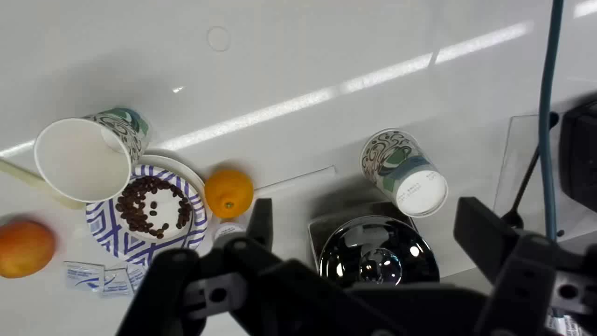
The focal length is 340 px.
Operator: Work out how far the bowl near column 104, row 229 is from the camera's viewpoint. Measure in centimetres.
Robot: About 46.1 centimetres.
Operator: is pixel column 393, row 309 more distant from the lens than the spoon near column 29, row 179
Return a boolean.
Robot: False
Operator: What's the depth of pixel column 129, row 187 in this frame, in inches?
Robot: About 18.5 inches.
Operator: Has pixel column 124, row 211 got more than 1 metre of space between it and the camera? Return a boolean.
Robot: False
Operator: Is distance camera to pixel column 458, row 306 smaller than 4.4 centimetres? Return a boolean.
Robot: False
